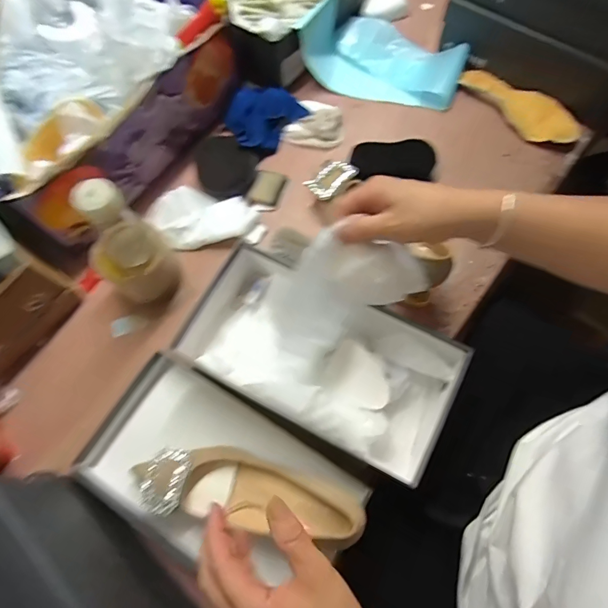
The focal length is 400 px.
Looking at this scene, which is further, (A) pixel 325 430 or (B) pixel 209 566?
(A) pixel 325 430

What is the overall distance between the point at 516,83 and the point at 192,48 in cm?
50.0

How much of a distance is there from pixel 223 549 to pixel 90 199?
33.3 cm

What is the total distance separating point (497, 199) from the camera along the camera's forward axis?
1.148ft

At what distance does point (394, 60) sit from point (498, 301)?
0.440 metres

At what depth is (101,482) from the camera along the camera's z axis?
465mm

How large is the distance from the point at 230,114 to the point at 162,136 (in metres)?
0.134

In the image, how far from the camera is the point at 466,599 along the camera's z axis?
1.205 feet

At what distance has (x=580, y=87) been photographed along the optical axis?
1.893 feet

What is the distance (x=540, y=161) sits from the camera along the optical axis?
60.3cm

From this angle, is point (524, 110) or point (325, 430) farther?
point (524, 110)

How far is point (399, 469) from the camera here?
1.443ft

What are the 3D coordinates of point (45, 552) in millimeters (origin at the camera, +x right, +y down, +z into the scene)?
(-199, 191, 308)

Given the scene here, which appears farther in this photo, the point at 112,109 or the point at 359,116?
the point at 359,116

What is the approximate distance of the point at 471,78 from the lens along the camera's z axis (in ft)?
2.142

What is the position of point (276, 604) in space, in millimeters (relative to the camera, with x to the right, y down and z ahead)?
(-18, 192, 256)

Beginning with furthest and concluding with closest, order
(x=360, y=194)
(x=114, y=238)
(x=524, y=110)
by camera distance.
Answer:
(x=524, y=110), (x=114, y=238), (x=360, y=194)

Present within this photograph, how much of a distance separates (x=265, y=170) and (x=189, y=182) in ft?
0.387

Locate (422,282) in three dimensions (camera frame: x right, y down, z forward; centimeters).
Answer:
(11.4, -2.1, 38.4)

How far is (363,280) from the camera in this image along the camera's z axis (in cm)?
39.6

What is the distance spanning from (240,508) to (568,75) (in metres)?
0.724

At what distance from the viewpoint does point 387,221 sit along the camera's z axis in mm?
359

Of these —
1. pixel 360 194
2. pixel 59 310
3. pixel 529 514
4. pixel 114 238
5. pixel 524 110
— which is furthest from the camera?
pixel 524 110
